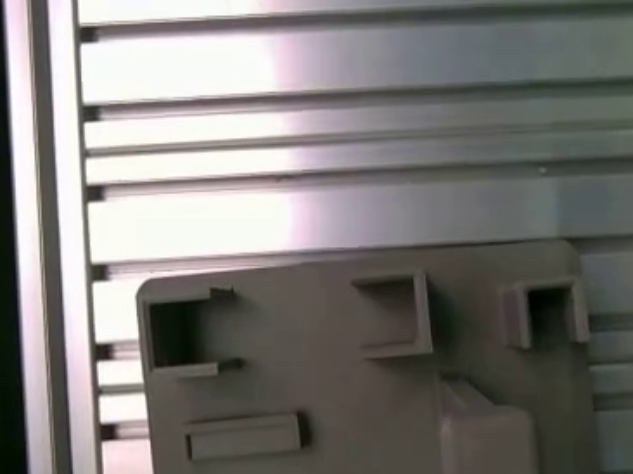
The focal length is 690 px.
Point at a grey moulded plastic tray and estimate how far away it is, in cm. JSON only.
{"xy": [353, 414], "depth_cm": 33.5}
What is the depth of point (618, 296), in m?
0.345
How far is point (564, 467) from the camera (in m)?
0.339
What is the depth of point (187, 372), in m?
0.295
